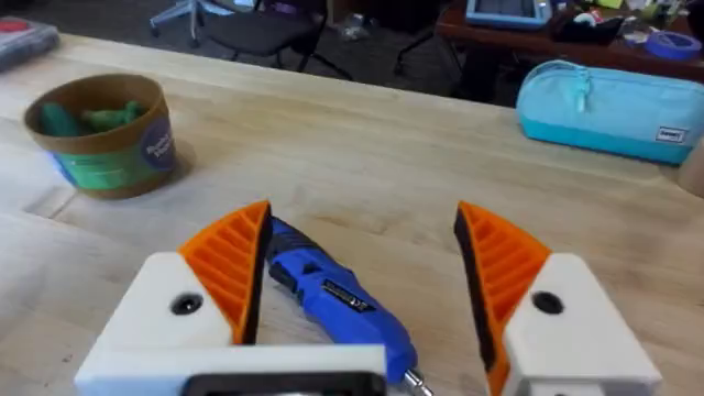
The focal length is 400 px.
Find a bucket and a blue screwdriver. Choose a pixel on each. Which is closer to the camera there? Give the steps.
Bucket: at (116, 163), depth ≈ 49.6 cm
Blue screwdriver: at (355, 320), depth ≈ 34.7 cm
Compare the depths: 34.7 < 49.6
Closer: blue screwdriver
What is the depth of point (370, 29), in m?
2.827
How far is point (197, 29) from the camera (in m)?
2.662
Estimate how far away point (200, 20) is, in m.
2.677
